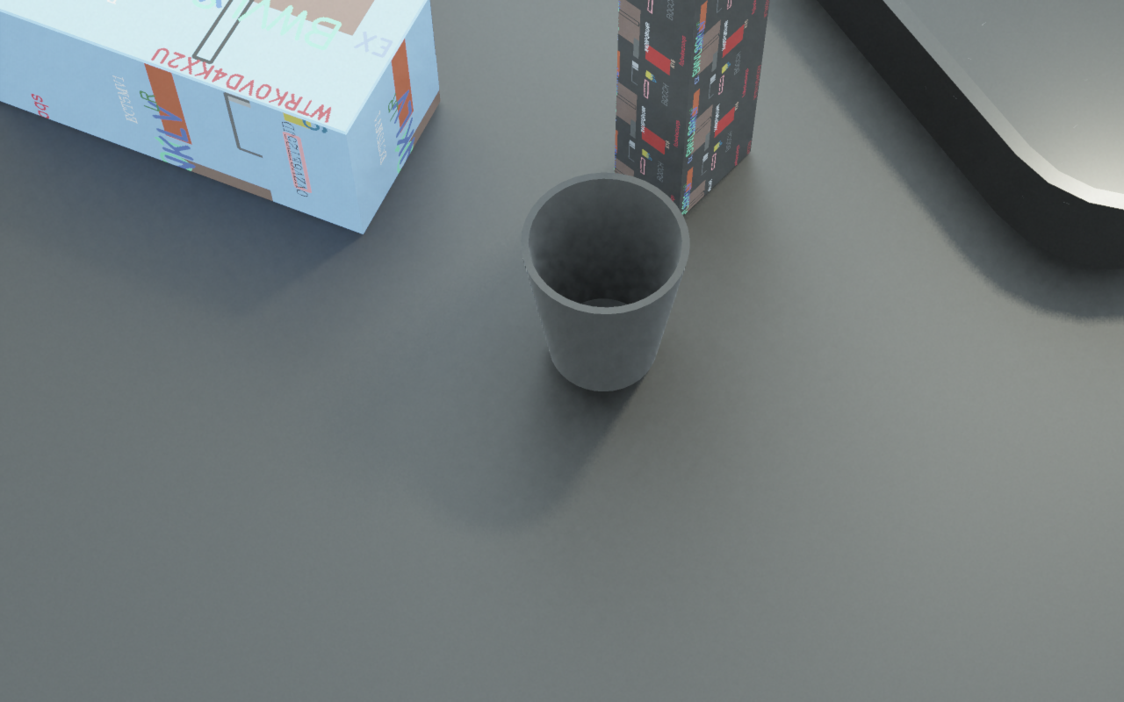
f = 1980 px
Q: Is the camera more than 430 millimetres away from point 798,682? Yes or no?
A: Yes
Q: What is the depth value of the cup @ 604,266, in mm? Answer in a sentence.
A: The scene depth at the cup @ 604,266 is 817 millimetres.
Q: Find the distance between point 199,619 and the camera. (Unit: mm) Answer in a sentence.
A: The camera is separated from point 199,619 by 767 millimetres.
